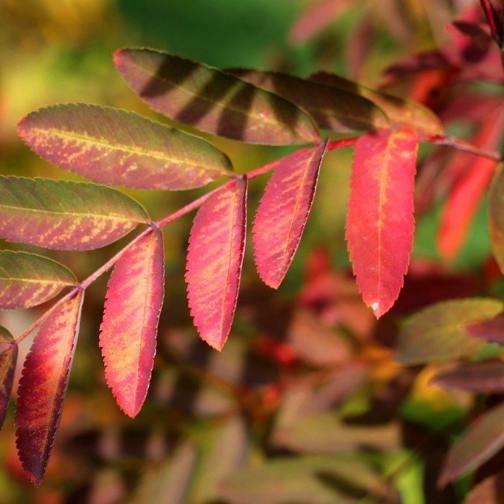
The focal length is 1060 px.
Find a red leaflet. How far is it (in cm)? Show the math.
Position in the image: (46, 384)
Endpoints: (26, 472), (76, 289)
Span in pixels = √((76 − 26)² + (472 − 289)²) = 190 px
Real span ≈ 3.8 cm
Depth = focal length × real span / span in pixels = 1060 × 3.8 / 190 = 21.2 cm
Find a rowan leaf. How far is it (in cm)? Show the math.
Position in the image: (121, 147)
Endpoints: (18, 125), (229, 171)
Span in pixels = √((229 − 18)² + (171 − 125)²) = 216 px
Real span ≈ 4.6 cm
Depth = focal length × real span / span in pixels = 1060 × 4.6 / 216 = 22.6 cm
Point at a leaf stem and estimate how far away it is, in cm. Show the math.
Position in the image: (203, 197)
Endpoints: (14, 341), (494, 152)
Span in pixels = √((494 − 14)² + (341 − 152)²) = 516 px
Real span ≈ 11.1 cm
Depth = focal length × real span / span in pixels = 1060 × 11.1 / 516 = 22.8 cm
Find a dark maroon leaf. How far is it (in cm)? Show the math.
Position in the image: (213, 99)
Endpoints: (113, 58), (320, 139)
Span in pixels = √((320 − 113)² + (139 − 58)²) = 222 px
Real span ≈ 4.9 cm
Depth = focal length × real span / span in pixels = 1060 × 4.9 / 222 = 23.4 cm
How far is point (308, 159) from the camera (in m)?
0.229
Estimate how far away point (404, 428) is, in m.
0.298
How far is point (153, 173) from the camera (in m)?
0.230
